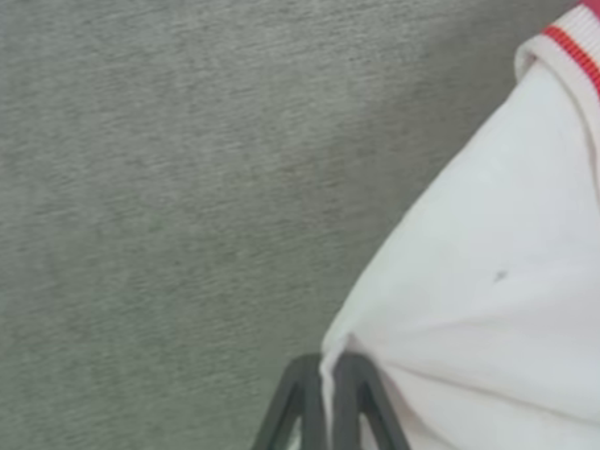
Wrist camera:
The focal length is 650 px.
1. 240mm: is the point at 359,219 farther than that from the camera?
no
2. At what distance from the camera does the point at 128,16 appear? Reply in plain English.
Seen from the camera, the point at 128,16 lies at a depth of 181mm.
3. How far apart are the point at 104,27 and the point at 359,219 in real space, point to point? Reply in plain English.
From the point at 104,27 to the point at 359,219 it is 84mm.
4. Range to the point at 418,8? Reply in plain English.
From where the picture was taken, the point at 418,8 is about 180mm away.
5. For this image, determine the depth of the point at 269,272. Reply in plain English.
The distance from the camera to the point at 269,272 is 166mm.
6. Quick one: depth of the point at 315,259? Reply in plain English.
The distance from the camera to the point at 315,259 is 166mm.
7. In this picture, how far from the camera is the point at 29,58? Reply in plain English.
The camera sees the point at 29,58 at a depth of 180mm.
